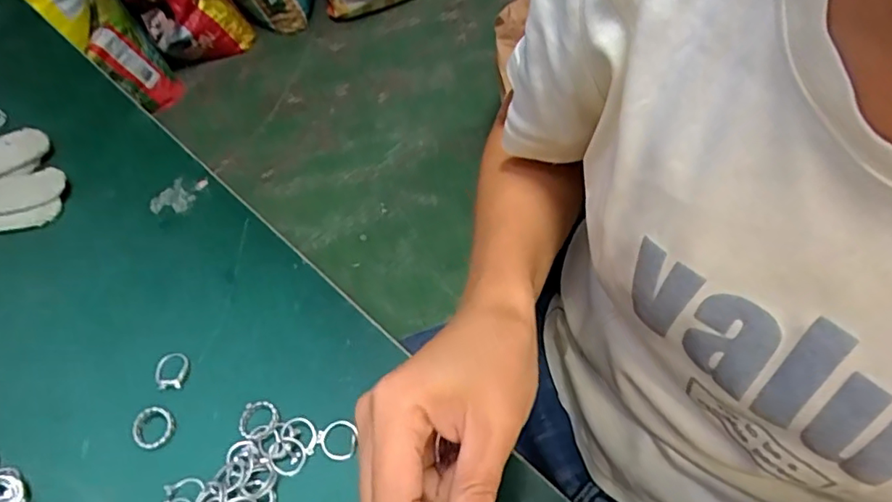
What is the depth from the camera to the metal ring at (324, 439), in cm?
33.4
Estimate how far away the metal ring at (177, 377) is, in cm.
37.1
